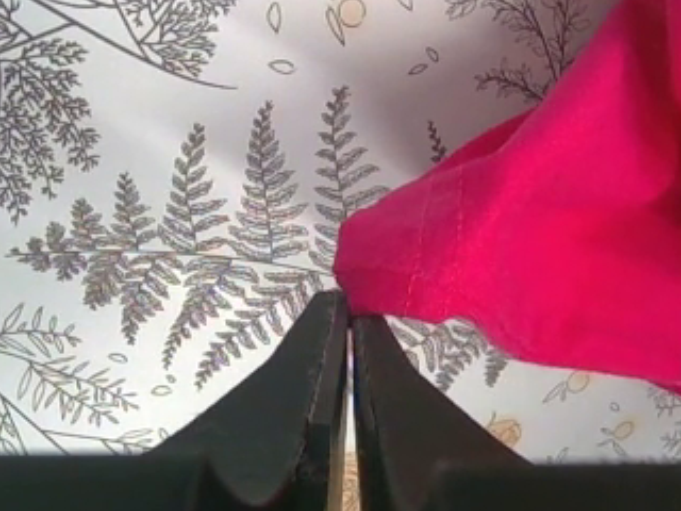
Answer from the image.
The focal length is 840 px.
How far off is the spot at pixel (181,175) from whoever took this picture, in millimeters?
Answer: 204
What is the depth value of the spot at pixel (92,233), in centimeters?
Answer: 20.3
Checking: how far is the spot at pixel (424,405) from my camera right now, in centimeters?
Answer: 9.5
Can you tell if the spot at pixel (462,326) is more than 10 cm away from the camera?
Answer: yes
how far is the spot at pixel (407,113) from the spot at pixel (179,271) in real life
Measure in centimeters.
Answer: 7.2
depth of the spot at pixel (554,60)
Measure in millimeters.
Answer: 227
